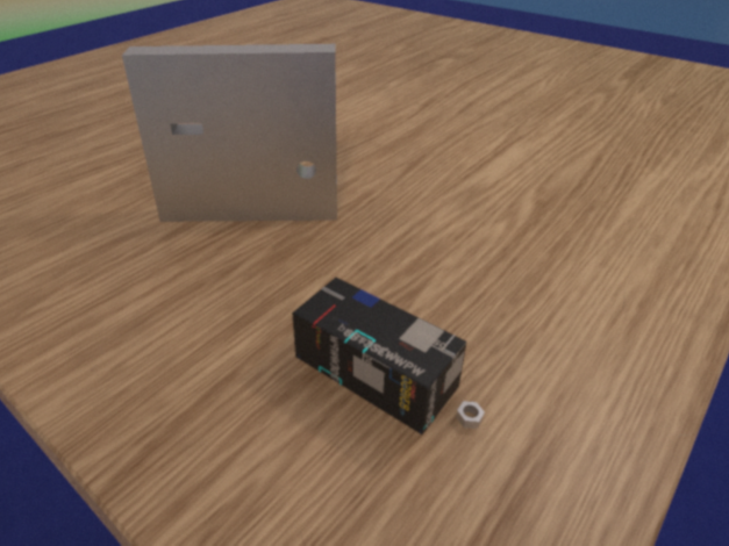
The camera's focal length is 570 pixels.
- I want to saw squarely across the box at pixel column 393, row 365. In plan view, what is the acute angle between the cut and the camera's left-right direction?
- Roughly 55°.
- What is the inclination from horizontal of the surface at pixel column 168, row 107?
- Roughly 90°.
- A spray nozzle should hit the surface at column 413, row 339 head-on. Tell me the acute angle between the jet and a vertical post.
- Roughly 0°.
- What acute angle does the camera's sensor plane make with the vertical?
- Roughly 39°.
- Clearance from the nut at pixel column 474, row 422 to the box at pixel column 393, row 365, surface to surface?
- Roughly 9 mm.
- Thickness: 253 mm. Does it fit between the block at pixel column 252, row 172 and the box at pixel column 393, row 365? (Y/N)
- N.
